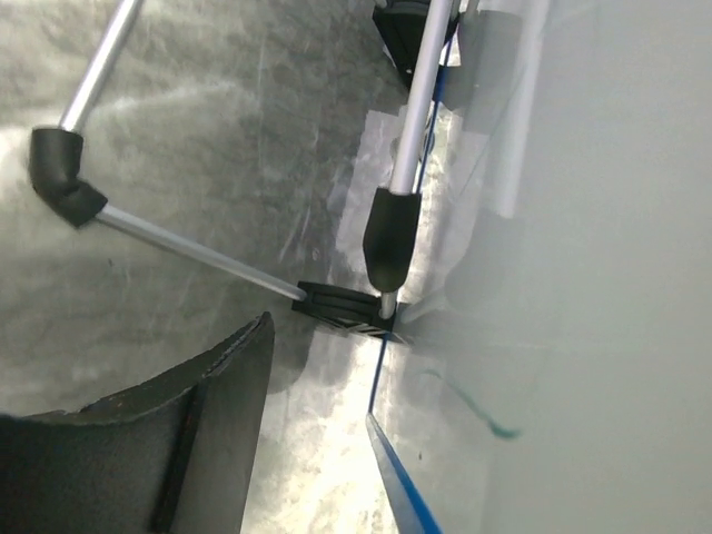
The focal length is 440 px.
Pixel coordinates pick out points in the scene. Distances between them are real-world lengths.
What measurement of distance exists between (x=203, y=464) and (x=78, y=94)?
105 mm

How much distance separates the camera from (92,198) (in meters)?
0.122

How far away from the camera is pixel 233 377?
0.338ft

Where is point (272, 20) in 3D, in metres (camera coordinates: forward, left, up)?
(0.174, 0.033, 0.100)

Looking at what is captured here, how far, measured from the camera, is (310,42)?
193 millimetres

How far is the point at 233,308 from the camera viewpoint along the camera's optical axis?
16.7 cm

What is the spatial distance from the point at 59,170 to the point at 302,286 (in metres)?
0.102

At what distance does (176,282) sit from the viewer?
0.147 meters

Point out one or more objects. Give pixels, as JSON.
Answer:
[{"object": "faint greenish squiggle", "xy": [490, 423]}]

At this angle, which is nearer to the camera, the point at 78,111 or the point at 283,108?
the point at 78,111

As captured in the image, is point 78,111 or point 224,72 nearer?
point 78,111

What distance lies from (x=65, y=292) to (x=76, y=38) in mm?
70

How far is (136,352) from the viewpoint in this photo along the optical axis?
13.7 centimetres

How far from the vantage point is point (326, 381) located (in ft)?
0.704

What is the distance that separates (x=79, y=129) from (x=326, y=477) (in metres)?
0.186

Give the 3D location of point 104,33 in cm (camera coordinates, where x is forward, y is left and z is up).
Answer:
(12.4, 7.2, 6.8)

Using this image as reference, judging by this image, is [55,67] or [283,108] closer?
[55,67]

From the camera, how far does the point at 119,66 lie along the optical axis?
12.8 centimetres
